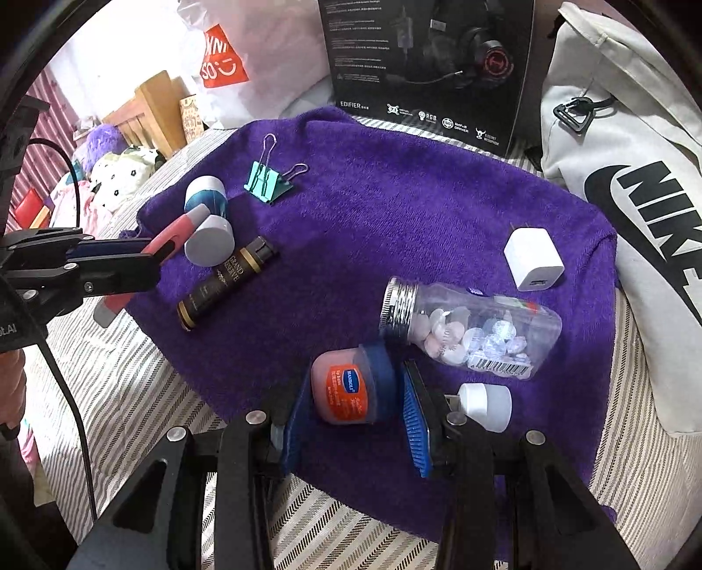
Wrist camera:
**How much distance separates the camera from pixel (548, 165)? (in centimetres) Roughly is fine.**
18 centimetres.

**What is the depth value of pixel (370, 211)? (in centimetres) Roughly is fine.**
18 centimetres.

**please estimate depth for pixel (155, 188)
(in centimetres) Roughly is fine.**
27 centimetres.

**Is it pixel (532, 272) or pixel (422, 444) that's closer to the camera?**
Pixel (422, 444).

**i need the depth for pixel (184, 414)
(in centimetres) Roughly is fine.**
13 centimetres.

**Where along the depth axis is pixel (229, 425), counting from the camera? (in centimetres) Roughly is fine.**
7 centimetres.

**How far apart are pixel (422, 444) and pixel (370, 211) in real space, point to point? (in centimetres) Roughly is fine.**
15 centimetres.

